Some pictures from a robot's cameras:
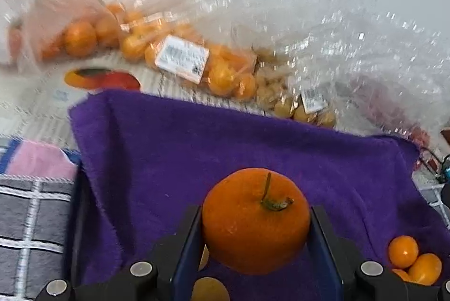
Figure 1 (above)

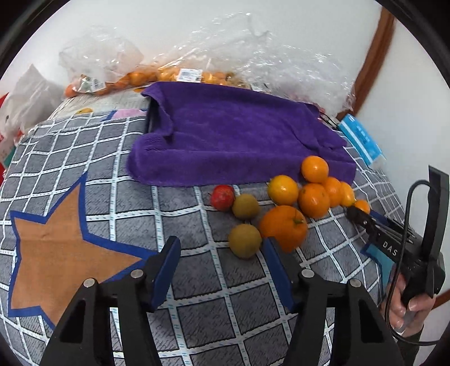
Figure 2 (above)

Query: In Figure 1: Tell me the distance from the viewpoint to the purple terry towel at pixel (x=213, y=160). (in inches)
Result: 9.8 in
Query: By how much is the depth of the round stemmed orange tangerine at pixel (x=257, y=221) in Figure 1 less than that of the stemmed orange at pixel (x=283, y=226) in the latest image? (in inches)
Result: 1.4 in
